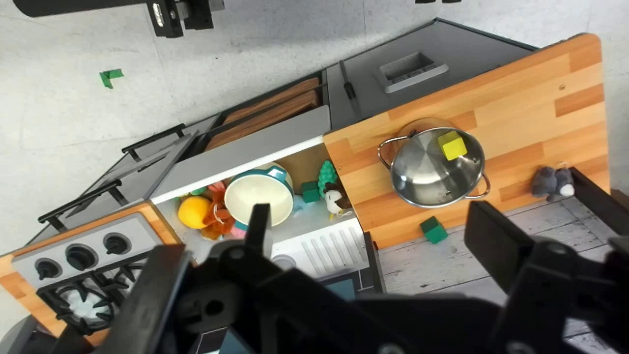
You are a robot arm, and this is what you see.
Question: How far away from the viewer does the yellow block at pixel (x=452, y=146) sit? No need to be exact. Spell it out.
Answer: fifty-four centimetres

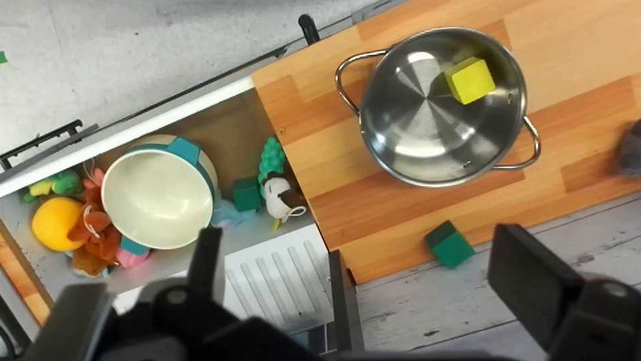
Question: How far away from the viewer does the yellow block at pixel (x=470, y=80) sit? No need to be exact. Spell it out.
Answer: forty-four centimetres

